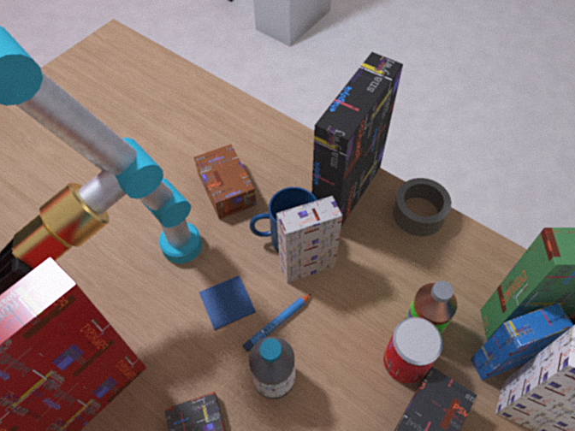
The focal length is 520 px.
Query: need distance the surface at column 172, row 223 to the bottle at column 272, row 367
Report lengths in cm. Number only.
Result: 28.7
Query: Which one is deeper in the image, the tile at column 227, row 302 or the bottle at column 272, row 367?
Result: tile
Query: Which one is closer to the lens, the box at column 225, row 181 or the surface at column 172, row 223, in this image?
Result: surface at column 172, row 223
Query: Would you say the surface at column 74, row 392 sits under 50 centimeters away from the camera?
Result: no
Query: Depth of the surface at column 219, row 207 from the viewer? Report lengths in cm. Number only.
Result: 98.4
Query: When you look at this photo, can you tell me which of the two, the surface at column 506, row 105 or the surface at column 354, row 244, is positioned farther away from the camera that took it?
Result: surface at column 506, row 105
